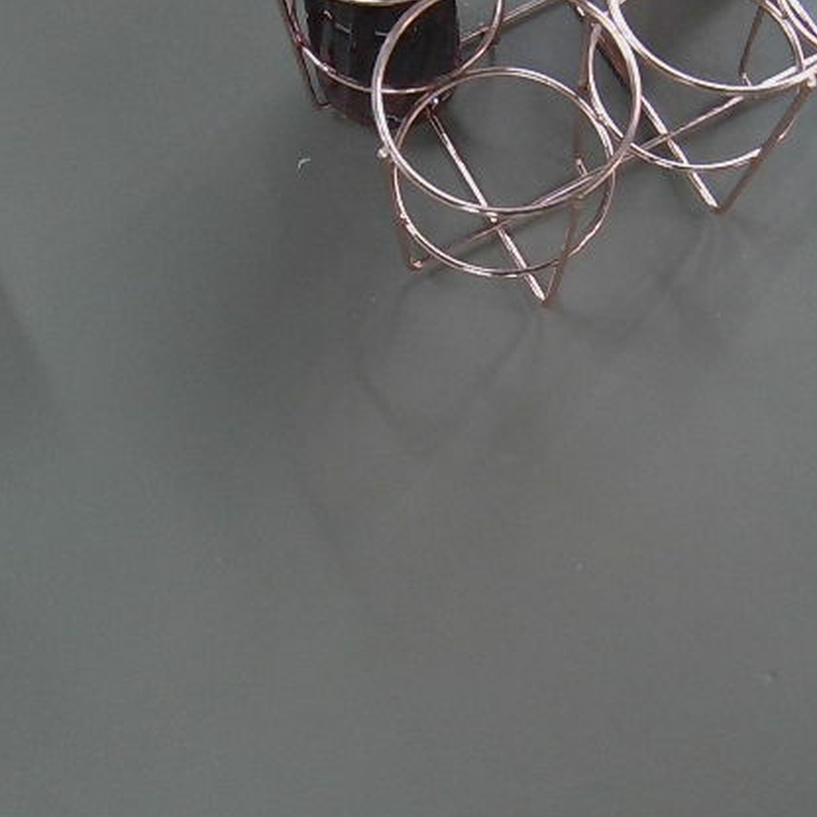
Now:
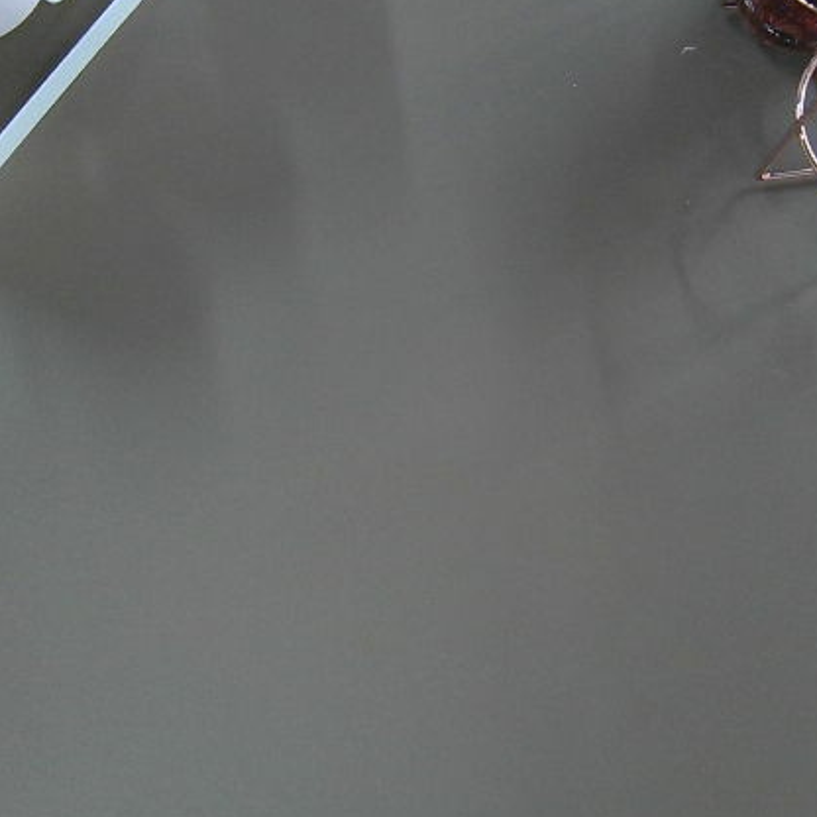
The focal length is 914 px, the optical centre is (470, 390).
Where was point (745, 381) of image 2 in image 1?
[476, 481]
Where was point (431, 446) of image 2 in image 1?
[168, 681]
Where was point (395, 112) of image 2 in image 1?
[20, 338]
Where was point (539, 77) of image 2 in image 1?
[159, 246]
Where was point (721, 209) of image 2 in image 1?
[391, 311]
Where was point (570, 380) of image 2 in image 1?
[293, 550]
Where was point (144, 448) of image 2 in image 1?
out of view
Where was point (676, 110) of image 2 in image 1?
[311, 228]
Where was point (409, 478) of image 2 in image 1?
[155, 724]
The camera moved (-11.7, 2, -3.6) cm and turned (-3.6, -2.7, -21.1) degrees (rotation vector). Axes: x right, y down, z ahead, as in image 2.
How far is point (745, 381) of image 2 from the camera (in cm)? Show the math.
In image 1: (476, 481)
Lens distortion: small
Without the rotation = (476, 481) rotated by (3.6, 2.7, 21.1) degrees = (495, 429)
Parallax in x = 495 - 745 = -250 px
Pixels from centre = 495 - 470 = 25 px
Depth = (focal length × move right - pixels from centre × move ahead) / parallax = (914 × (-11.7) - 25 × (-3.6)) / (-250) = (-10693.8 - (-90)) / (-250) = -10603.8 / (-250) = 42.4 cm
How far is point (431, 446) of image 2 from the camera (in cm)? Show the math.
In image 1: (168, 681)
Lens distortion: small
Without the rotation = (168, 681) rotated by (3.6, 2.7, 21.1) degrees = (147, 500)
Parallax in x = 147 - 431 = -284 px
Pixels from centre = 147 - 470 = -323 px
Depth = (focal length × move right - pixels from centre × move ahead) / parallax = (914 × (-11.7) - (-323) × (-3.6)) / (-284) = (-10693.8 - 1162.8) / (-284) = -11856.6 / (-284) = 41.7 cm
